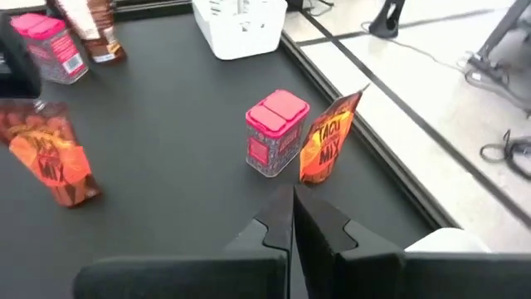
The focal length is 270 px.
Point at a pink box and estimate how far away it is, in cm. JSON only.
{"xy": [275, 117], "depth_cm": 28.4}
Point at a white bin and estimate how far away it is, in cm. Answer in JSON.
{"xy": [242, 36], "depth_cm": 45.7}
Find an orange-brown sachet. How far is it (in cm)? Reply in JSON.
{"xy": [37, 135], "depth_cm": 24.3}
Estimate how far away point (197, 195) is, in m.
0.31
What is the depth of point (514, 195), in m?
1.34
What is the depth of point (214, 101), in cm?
41.5
